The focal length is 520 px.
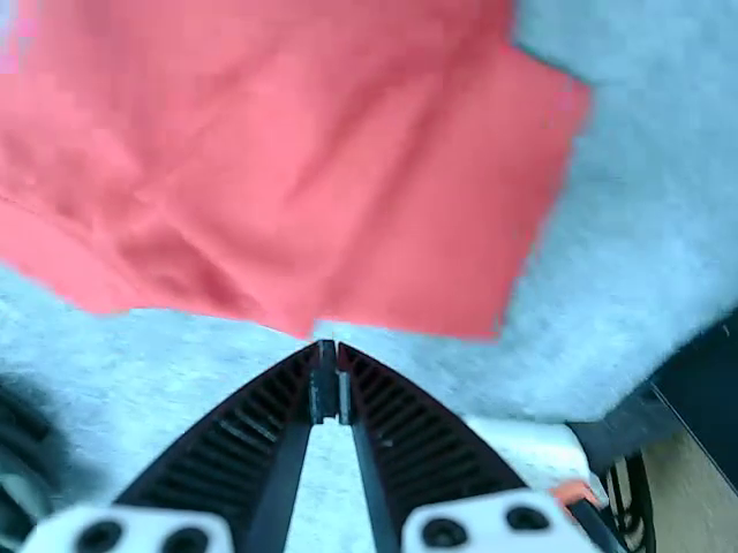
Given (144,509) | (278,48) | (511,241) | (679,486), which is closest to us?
(144,509)

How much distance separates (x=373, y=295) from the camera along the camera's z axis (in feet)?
0.73

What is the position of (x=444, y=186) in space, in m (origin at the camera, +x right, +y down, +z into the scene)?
(0.035, -0.033, 0.203)

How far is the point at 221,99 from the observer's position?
0.18 meters

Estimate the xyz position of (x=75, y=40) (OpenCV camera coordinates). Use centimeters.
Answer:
(-9.0, -7.4, 17.0)

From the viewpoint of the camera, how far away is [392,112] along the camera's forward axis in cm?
18.8

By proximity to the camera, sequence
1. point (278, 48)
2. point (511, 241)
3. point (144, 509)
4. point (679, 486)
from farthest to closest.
point (679, 486)
point (511, 241)
point (278, 48)
point (144, 509)

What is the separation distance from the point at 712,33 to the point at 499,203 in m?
0.09

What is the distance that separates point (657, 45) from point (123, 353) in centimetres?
24.8

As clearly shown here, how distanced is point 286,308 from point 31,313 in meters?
0.12

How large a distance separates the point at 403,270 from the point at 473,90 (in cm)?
7.4

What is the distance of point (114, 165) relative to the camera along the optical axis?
0.602 feet

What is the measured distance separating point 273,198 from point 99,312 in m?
0.08

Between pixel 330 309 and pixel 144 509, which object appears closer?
pixel 144 509

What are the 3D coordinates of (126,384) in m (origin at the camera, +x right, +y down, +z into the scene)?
(-0.107, 0.053, 0.247)

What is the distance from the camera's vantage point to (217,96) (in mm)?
180

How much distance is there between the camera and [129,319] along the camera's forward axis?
0.761ft

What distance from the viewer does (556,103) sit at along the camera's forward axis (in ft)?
0.63

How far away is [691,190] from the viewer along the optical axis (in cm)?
20.8

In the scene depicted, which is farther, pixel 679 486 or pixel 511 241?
pixel 679 486

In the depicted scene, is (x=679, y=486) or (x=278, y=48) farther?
(x=679, y=486)

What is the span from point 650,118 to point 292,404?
0.17m

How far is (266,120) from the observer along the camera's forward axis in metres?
0.18
